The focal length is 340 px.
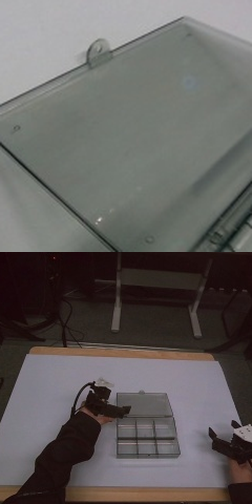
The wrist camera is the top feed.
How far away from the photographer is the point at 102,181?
0.571 ft

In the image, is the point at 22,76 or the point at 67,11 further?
the point at 67,11

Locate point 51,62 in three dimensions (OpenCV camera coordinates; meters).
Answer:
(-0.046, -0.039, 0.211)

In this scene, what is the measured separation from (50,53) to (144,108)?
0.229ft

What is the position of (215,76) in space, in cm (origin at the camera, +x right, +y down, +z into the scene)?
(6.5, -3.6, 24.8)

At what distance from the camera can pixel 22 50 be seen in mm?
210

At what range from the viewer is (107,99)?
0.206 metres

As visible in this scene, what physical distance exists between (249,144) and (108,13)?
0.454 ft

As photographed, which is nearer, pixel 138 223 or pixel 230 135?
pixel 138 223

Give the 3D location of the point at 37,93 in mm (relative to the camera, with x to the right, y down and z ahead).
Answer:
(-51, -19, 194)

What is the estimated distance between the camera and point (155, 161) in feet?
0.626

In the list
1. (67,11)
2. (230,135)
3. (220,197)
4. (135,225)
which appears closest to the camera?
(135,225)

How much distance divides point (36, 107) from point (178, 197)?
0.093m

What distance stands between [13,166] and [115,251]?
6.5 cm

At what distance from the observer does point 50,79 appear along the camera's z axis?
20.3 cm

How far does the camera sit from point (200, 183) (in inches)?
7.49

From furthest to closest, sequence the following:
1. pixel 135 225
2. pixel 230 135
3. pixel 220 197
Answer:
pixel 230 135, pixel 220 197, pixel 135 225

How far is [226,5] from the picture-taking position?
1.011 feet

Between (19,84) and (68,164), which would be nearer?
(68,164)

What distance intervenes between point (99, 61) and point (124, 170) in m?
0.081

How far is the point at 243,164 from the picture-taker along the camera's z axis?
0.679 ft

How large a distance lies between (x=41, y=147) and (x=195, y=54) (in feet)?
0.464

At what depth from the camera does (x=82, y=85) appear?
20.7cm
